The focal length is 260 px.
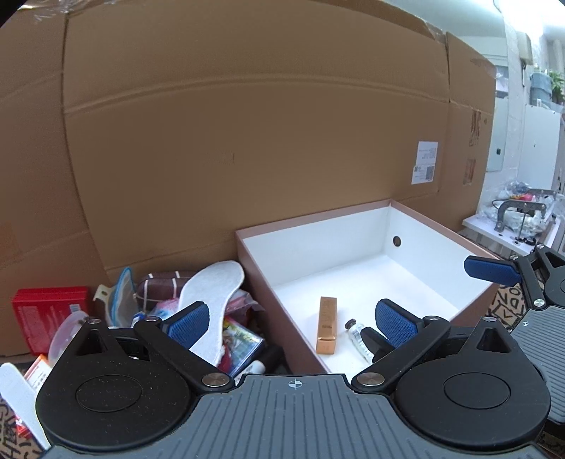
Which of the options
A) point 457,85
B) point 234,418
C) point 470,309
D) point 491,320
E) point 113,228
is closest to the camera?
point 234,418

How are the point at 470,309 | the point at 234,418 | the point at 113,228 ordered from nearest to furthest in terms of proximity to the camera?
the point at 234,418 → the point at 470,309 → the point at 113,228

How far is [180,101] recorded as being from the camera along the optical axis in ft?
0.850

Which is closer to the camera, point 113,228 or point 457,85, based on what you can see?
point 113,228

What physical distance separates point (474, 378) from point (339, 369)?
285 mm

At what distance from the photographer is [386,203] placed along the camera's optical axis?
48.0 cm

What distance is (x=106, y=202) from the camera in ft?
0.885

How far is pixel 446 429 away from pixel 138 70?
362mm

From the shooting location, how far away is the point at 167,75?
0.237 metres

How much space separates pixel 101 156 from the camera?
243mm

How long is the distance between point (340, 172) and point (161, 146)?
0.269 meters

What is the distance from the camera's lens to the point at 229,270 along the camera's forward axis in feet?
1.139

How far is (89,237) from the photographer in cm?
27.5

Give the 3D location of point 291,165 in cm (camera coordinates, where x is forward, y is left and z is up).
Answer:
(36.3, 0.3, 10.6)

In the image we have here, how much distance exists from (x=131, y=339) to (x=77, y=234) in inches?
11.67

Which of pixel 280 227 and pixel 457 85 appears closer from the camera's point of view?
pixel 280 227

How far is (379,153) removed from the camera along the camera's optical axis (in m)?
0.423

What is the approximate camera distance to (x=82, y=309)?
0.872ft

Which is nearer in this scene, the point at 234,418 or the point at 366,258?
the point at 234,418

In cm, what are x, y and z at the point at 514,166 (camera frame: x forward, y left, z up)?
(86.0, -102.3, 34.0)

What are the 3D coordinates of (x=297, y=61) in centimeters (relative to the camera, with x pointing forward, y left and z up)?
(29.3, -0.6, 23.8)

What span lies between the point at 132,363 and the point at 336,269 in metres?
0.447

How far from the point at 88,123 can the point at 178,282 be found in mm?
238
